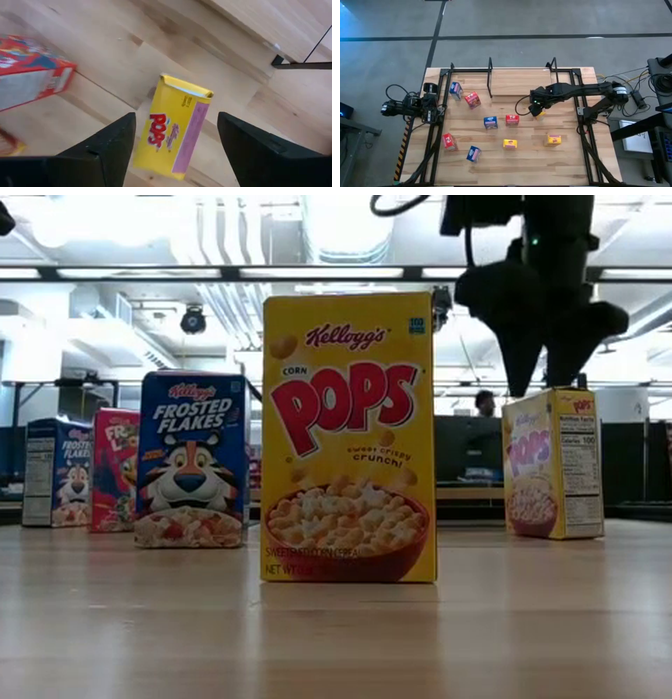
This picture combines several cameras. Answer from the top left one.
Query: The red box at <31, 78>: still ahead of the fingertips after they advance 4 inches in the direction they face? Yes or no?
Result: No.
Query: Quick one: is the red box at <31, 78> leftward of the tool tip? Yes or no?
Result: Yes.
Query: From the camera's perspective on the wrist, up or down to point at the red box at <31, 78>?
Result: Up.
